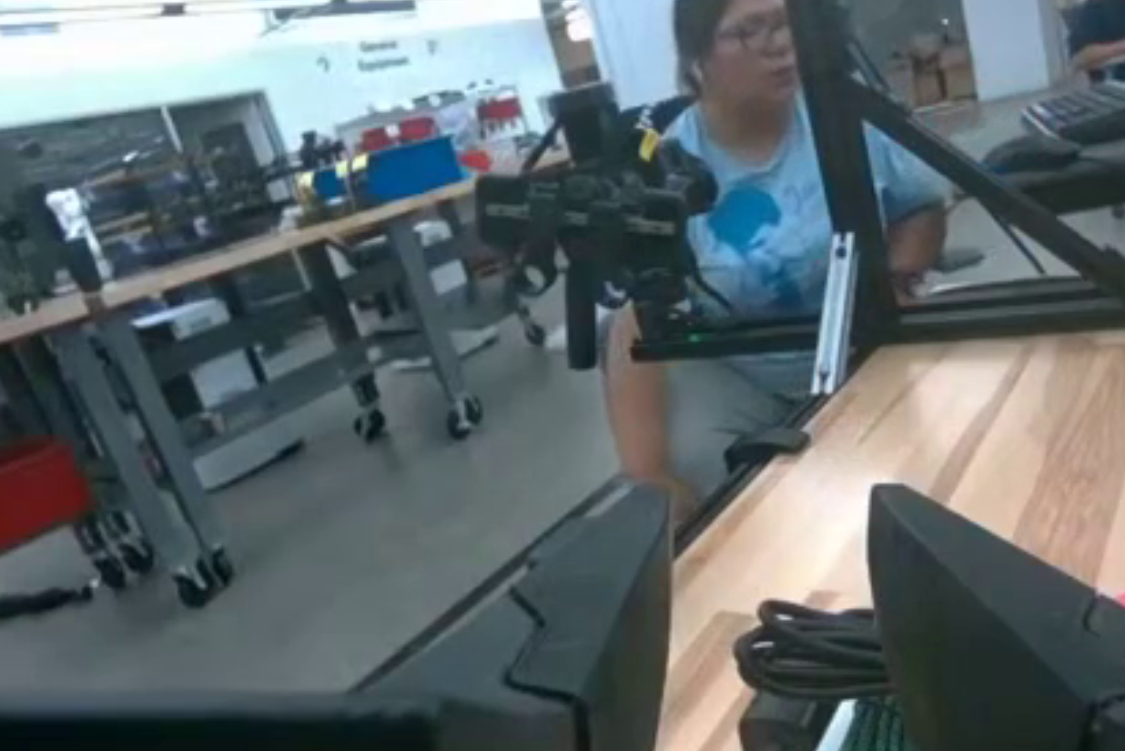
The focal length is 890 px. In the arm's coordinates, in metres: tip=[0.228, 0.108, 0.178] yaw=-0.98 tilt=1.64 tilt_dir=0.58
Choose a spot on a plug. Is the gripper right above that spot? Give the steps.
Plug: at (785, 725)
Where the gripper would land: below the image
Gap right in the image: about -0.012 m
Gap up in the image: about 0.179 m
Image right, in the arm's axes = (cos(yaw), sin(yaw)) = (cos(-0.98), sin(-0.98)) = (0.557, -0.830)
Image up, in the arm's axes = (-sin(yaw), cos(yaw)) = (0.830, 0.557)
Move = gap right * image right + gap up * image up = -0.012 * (0.557, -0.830) + 0.179 * (0.830, 0.557) = (0.142, 0.110) m
New position = tip + move = (0.228, 0.108) + (0.142, 0.110) = (0.370, 0.218) m
Distance to move = sqrt(0.142^2 + 0.110^2) = 0.180 m
Lined up (within 0.02 m)? 0.180 >= 0.02, so no
